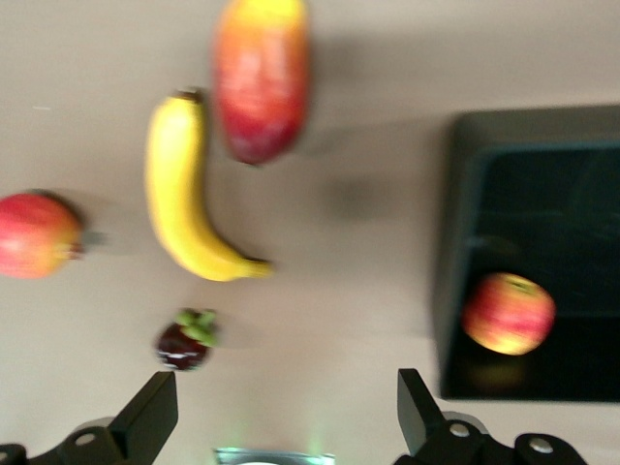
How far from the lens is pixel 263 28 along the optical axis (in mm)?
232

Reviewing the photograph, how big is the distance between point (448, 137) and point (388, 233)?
0.10m

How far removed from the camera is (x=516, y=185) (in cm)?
32.5

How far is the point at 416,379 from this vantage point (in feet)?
0.45

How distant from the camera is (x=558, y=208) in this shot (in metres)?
0.33

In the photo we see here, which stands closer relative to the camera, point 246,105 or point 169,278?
point 246,105

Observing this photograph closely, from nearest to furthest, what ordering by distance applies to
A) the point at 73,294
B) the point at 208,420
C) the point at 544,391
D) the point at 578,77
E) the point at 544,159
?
1. the point at 578,77
2. the point at 544,159
3. the point at 544,391
4. the point at 73,294
5. the point at 208,420

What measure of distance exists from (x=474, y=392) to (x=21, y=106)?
47.6cm

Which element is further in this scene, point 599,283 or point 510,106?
point 599,283

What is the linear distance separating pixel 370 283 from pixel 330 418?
10.12 inches

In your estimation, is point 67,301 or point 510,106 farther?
point 67,301

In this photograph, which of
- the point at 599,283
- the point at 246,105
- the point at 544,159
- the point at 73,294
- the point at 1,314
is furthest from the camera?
the point at 1,314

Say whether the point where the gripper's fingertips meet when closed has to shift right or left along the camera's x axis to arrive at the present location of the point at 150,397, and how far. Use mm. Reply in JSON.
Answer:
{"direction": "left", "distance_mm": 45}

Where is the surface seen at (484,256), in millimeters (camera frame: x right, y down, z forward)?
(169, 19, 368)

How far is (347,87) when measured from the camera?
293 mm

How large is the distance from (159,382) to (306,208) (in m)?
0.24

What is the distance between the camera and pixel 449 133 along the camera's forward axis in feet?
1.01

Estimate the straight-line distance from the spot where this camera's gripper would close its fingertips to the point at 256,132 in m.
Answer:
0.17

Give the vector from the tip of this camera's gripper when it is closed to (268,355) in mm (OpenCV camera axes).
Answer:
(-45, 87, 309)

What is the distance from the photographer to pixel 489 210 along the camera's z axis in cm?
34.0

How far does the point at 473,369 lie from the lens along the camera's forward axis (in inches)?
14.33

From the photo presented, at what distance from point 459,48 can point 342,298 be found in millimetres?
260

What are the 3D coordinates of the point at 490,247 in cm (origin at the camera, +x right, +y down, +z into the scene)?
(17.2, 1.0, 36.2)

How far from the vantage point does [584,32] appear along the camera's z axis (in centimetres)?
26.1

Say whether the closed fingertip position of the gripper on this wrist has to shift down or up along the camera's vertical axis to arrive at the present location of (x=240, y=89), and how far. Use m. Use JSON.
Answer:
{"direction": "up", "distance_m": 0.159}

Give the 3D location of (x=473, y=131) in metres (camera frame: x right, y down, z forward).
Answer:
(0.108, -0.071, 0.252)

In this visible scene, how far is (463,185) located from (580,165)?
13.8cm
